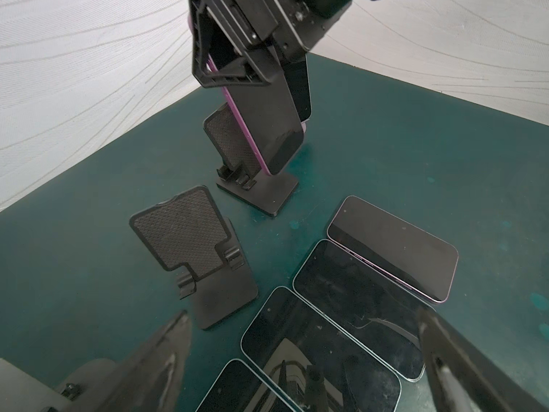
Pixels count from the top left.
**Question:** From the wrist camera, does the empty black stand at pixel (200, 255) show up left or right of the gripper?
a. left
b. right
**Answer:** a. left

**Question:** How far does the hand have to reach forward to get level with the empty black stand at pixel (200, 255)?
a. 13.1 cm
b. 7.7 cm
**Answer:** a. 13.1 cm

